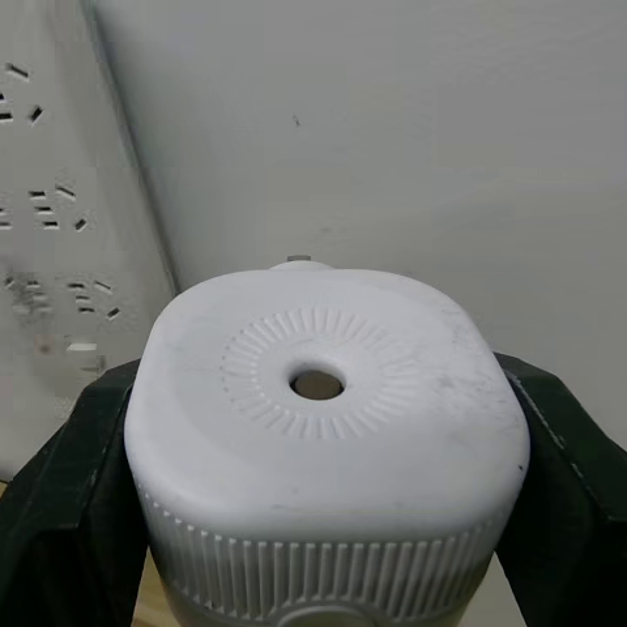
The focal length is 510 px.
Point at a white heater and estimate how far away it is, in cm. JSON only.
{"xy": [325, 434], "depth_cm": 6.5}
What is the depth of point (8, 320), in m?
0.28
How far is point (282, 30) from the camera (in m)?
0.17
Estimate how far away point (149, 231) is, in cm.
20.5
